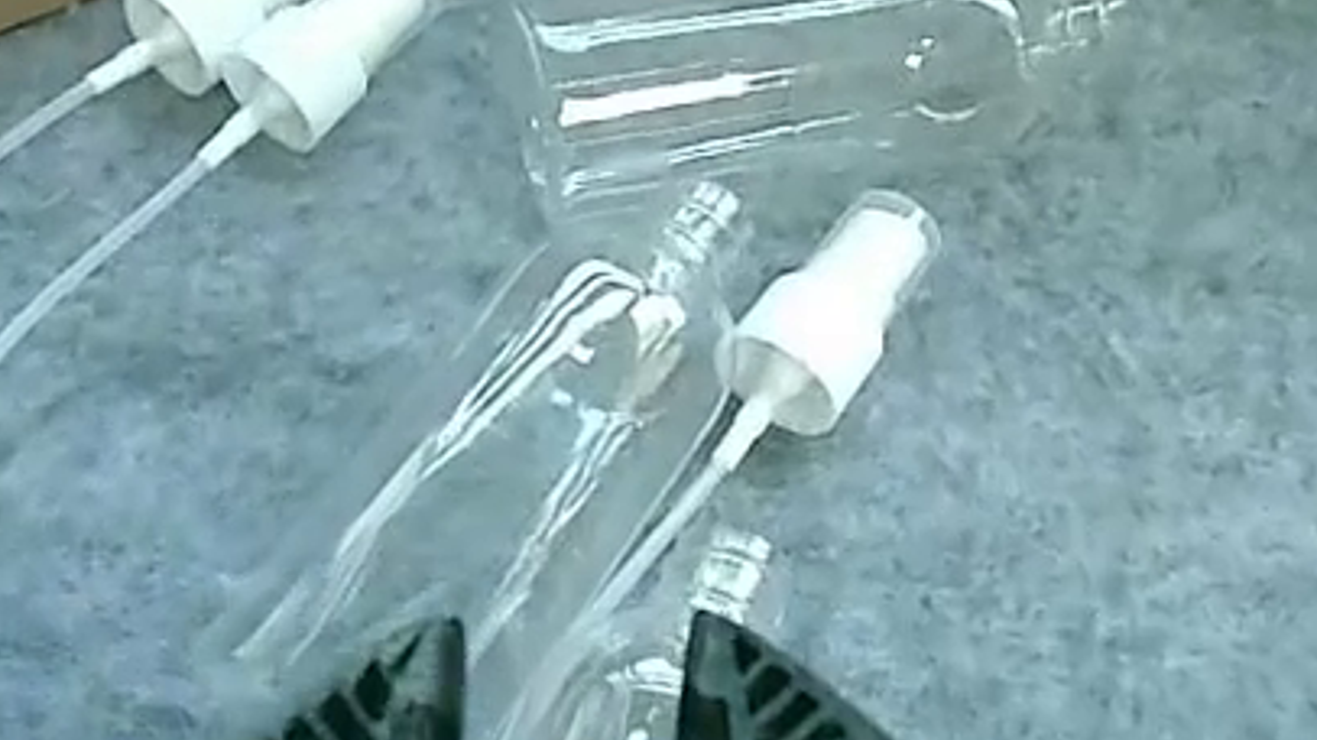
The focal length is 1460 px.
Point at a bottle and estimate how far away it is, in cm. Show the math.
Pixel: (900, 63)
Endpoints: (520, 108), (1103, 42)
Apparent span = √((1103 − 520)² + (108 − 42)²) = 587 px
True span ≈ 11.8 cm
Depth = focal length × true span / apparent span = 1460 × 11.8 / 587 = 29.3 cm
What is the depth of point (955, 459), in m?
0.24
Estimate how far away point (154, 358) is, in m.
0.25
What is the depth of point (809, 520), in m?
0.24
